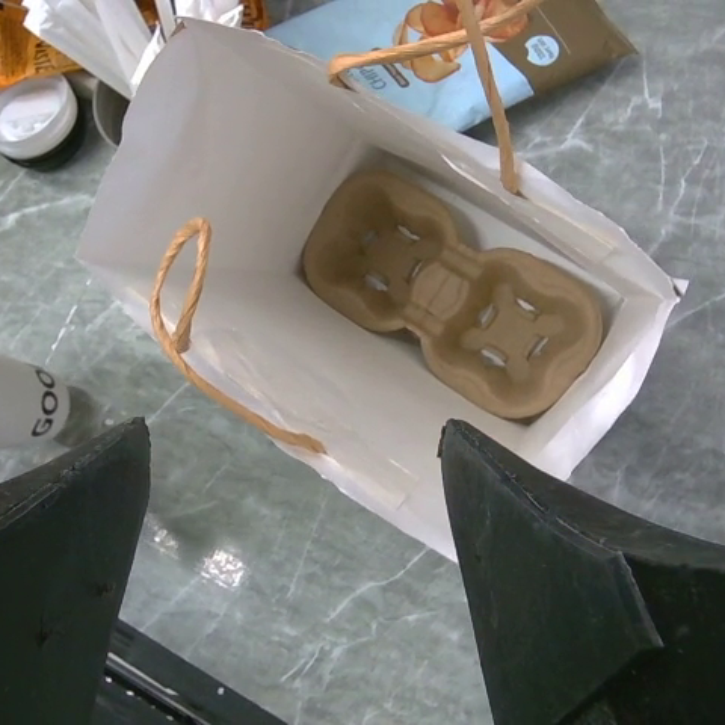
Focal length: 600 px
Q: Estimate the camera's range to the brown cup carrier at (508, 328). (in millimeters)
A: 441 millimeters
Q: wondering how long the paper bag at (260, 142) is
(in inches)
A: 8.7 inches
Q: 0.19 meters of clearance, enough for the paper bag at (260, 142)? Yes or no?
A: yes
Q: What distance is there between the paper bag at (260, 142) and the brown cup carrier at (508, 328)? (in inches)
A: 9.1 inches
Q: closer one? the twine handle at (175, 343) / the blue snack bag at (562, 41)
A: the twine handle
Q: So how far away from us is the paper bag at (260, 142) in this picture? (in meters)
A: 0.316 meters
